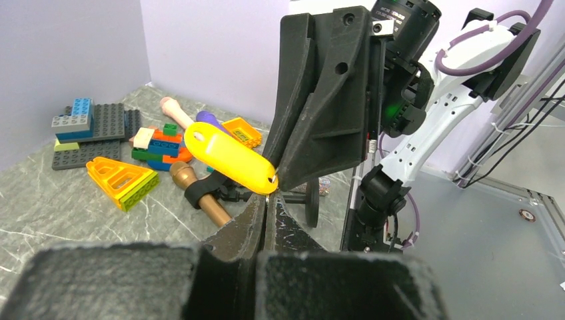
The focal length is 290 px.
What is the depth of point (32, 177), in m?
0.586
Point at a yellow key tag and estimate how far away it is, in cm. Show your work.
Position in the image: (216, 149)
Opposite edges: (186, 130), (277, 187)
Size in pixels = sqrt((277 - 186)^2 + (187 - 130)^2) = 107 px
Real size: about 4.9 cm
Depth = focal length * real size / size in pixels = 290 * 4.9 / 107 = 13.3 cm
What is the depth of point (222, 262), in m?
0.041
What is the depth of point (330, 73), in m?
0.171
